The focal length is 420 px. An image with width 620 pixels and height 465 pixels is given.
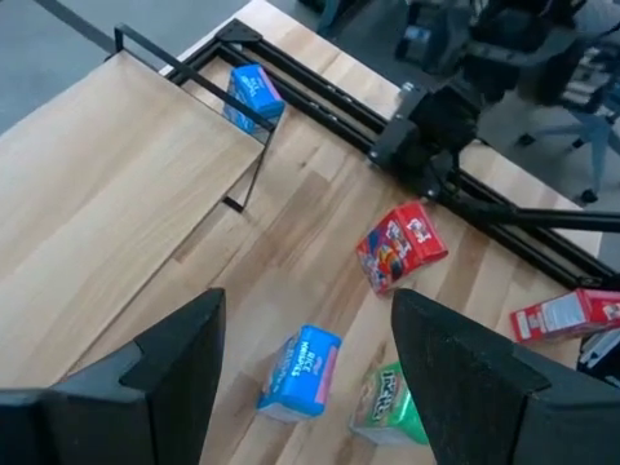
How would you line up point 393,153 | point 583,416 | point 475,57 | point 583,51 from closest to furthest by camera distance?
point 583,416, point 583,51, point 475,57, point 393,153

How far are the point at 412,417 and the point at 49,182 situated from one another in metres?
0.400

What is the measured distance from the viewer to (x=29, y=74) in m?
1.539

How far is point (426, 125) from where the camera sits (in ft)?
2.011

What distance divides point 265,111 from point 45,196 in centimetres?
27.0

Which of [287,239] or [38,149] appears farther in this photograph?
[287,239]

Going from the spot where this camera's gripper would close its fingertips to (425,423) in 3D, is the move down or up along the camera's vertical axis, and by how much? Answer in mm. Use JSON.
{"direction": "down", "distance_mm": 20}

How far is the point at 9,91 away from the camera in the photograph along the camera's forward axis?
58.40 inches

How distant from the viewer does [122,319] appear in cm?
46.8

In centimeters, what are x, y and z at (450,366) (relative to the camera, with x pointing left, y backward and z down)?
(-2.6, -7.9, 2.5)

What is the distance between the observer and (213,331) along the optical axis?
8.8 cm

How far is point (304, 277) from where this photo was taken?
566 mm

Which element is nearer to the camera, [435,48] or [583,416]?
[583,416]

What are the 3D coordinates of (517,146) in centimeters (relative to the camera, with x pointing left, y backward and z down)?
(-104.5, -219.9, -43.5)

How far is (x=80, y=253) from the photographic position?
0.344 metres

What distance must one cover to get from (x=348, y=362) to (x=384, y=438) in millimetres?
102

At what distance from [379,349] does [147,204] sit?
0.346m

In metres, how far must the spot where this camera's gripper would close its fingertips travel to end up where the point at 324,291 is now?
0.461

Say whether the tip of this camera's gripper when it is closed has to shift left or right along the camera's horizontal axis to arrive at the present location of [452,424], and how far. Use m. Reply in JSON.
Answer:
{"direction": "right", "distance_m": 0.025}

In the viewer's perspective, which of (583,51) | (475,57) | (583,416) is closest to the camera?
(583,416)

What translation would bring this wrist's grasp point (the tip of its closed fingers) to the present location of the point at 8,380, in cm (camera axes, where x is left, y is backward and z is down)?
(22.3, -17.8, 8.9)

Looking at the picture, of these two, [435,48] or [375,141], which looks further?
[375,141]

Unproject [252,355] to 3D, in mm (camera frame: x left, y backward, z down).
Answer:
(70, -498, 148)

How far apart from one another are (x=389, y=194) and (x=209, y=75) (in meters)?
0.348

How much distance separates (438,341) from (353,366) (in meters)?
0.474

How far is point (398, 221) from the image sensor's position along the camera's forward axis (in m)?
0.509

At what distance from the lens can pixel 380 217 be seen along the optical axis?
25.66 inches
